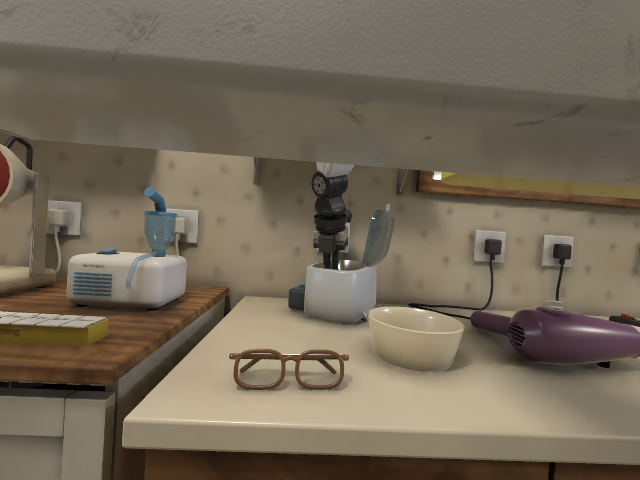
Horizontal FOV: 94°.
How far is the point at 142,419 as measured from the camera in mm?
261

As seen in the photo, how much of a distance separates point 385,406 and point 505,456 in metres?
0.11

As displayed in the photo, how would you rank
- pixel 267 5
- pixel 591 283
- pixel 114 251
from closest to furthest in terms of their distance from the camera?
pixel 267 5, pixel 114 251, pixel 591 283

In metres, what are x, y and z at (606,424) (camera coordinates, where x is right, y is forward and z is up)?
(0.287, 0.299, -0.185)

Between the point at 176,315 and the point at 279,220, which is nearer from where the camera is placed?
the point at 176,315

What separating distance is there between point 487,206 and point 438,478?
69.0 centimetres

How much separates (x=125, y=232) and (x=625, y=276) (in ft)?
4.42

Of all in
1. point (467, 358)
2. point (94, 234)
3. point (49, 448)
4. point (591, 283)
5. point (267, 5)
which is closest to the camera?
point (267, 5)

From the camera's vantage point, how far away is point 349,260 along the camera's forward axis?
763 millimetres

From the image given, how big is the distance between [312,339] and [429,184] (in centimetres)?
51.5

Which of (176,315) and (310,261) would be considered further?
(310,261)

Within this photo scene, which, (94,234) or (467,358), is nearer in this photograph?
(467,358)

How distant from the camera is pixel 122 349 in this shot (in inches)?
13.86

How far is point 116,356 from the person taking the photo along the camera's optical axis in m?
0.33

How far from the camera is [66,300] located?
1.791 ft

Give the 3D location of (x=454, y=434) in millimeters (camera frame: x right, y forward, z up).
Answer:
(123, 273, -178)

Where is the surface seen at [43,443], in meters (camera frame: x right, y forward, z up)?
(-0.299, 0.323, -0.220)

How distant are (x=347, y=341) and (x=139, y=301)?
355mm

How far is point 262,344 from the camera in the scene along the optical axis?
0.45 meters

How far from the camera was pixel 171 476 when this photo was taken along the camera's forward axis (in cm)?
28.3

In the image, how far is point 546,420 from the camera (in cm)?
29.9

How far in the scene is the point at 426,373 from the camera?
38.8cm

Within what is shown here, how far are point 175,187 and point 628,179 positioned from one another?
32.68 inches
